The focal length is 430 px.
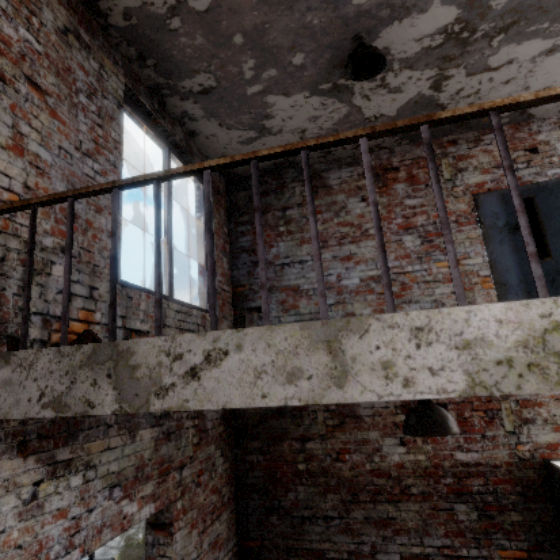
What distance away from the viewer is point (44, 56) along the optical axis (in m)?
3.08

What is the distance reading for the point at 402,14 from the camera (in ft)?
14.1

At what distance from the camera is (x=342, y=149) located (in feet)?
22.7

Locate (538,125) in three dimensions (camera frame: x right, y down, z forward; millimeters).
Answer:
(3771, -2299, 6610)

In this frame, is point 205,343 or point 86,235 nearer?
point 205,343

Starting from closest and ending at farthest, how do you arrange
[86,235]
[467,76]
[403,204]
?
[86,235]
[467,76]
[403,204]

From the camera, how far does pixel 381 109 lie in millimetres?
5909

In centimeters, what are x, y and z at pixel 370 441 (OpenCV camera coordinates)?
(115, 209, 601)

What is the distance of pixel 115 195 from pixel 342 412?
4866 millimetres

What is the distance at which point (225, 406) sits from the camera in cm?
172

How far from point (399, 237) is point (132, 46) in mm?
4513

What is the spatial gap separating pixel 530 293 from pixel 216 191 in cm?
472

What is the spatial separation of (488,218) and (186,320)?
4.51 m

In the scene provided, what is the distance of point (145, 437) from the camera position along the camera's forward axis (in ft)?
13.1

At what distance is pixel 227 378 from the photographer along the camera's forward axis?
1.74 m

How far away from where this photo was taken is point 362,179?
701cm

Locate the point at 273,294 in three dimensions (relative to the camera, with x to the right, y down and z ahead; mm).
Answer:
(-138, 216, 6956)

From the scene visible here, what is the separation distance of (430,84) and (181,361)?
5187 mm

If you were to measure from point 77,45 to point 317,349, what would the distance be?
3.55 meters

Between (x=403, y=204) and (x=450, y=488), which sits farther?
(x=403, y=204)

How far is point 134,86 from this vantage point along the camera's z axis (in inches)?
178

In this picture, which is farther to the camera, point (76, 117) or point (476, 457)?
point (476, 457)

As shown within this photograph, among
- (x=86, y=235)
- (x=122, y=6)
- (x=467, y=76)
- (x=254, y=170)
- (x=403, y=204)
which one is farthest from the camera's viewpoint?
(x=403, y=204)
